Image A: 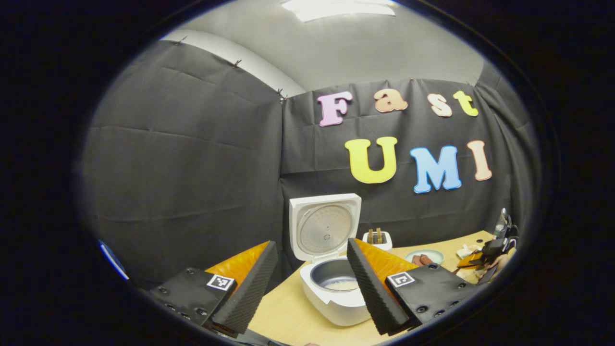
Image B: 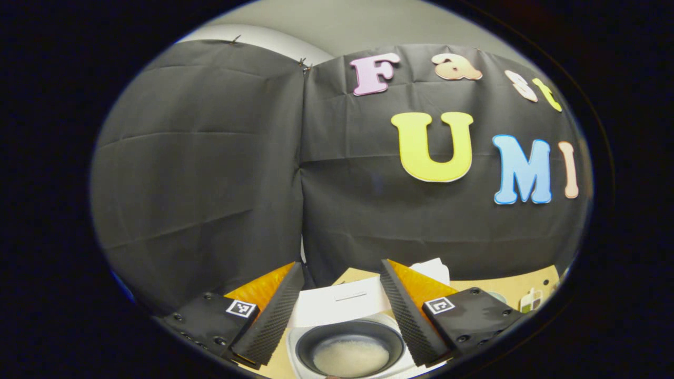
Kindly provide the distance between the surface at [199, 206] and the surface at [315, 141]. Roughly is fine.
The 3D distance between the surface at [199, 206] and the surface at [315, 141] comes to 701 mm.

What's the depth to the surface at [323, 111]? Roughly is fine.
The surface at [323, 111] sits 869 mm from the camera.

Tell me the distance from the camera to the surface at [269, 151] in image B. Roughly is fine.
The z-distance from the camera to the surface at [269, 151] in image B is 792 mm.

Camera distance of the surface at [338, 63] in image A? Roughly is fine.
The distance between the camera and the surface at [338, 63] in image A comes out to 2042 mm.

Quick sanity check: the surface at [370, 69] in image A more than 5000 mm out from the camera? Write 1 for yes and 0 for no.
0

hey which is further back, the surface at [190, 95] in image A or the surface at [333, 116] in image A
Between the surface at [190, 95] in image A and the surface at [333, 116] in image A, the object deeper in the scene is the surface at [333, 116] in image A.

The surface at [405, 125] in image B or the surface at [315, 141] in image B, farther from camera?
Of the two, the surface at [405, 125] in image B and the surface at [315, 141] in image B, the farther is the surface at [315, 141] in image B.

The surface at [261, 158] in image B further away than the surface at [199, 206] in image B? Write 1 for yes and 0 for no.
1

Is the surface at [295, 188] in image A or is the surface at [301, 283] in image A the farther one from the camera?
Between the surface at [295, 188] in image A and the surface at [301, 283] in image A, the object deeper in the scene is the surface at [295, 188] in image A.

